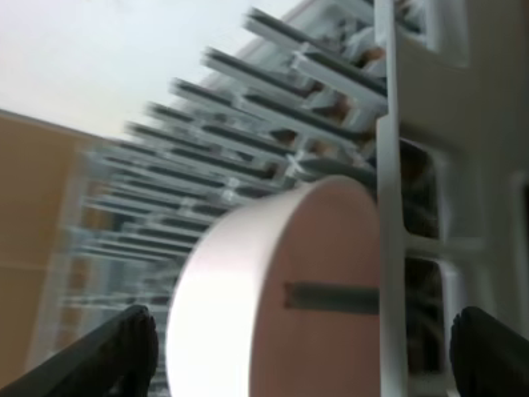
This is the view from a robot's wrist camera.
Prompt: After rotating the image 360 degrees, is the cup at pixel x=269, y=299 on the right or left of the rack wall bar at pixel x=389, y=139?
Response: Left.

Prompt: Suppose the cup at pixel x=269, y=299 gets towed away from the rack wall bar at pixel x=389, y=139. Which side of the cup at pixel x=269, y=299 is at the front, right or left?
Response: Left.

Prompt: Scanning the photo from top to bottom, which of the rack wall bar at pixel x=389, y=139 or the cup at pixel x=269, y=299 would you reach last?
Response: The cup.

